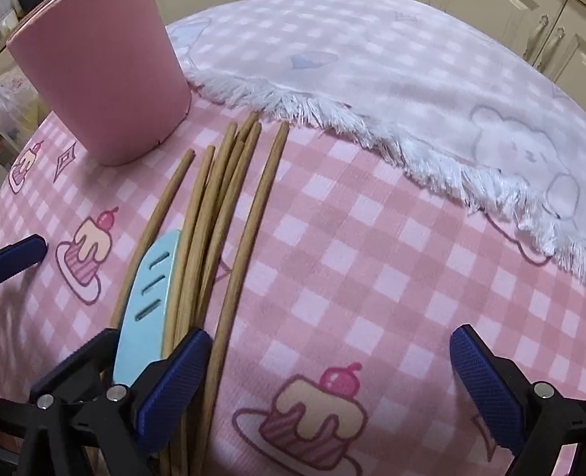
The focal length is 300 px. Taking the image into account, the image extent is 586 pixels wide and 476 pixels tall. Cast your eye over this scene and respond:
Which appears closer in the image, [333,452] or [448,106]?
[333,452]

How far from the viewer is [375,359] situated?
0.343 feet

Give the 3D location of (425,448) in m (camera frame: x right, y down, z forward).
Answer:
(0.049, 0.084, 0.087)

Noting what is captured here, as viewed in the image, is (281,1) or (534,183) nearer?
(534,183)

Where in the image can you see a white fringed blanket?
(426, 108)

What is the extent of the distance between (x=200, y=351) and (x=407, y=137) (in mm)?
132

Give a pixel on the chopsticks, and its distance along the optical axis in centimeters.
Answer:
(229, 218), 13.3 centimeters

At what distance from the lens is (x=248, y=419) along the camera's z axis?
101 mm

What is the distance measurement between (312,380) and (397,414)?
0.04 metres

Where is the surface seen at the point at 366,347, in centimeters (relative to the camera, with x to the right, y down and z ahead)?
(2.7, 4.2, 10.7)

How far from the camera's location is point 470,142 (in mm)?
133

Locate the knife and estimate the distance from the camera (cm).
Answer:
(147,296), 11.4 cm

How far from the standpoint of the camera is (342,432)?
9.5 centimetres

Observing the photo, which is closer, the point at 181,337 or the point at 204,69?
the point at 181,337

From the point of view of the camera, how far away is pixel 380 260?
4.67 inches

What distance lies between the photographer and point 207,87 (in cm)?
16.9

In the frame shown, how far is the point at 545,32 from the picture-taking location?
0.34m

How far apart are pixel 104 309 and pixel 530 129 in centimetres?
26.5

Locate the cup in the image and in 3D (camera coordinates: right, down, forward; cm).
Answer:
(104, 74), at (-9.2, -7.6, 10.4)

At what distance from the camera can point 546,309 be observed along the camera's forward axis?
0.325 feet

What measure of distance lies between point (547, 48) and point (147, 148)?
2.443 feet
